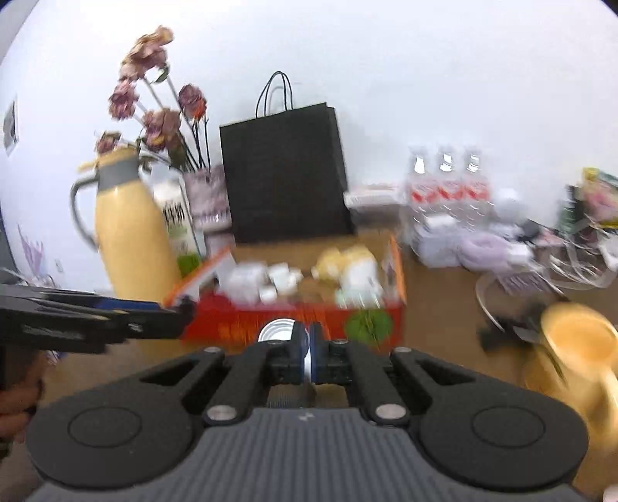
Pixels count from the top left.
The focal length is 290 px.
[request] Depth estimate for pixel 304,399, please.
[reply] 25.4 cm
[request] Which one is farther, camera-wise: pixel 467,170 or pixel 508,301?
[reply] Pixel 467,170
[request] Is pixel 86,264 nearer the camera than pixel 490,192 is?
[reply] No
[request] What's the distance to pixel 341,320 from the camera position?
[reply] 31.4 cm
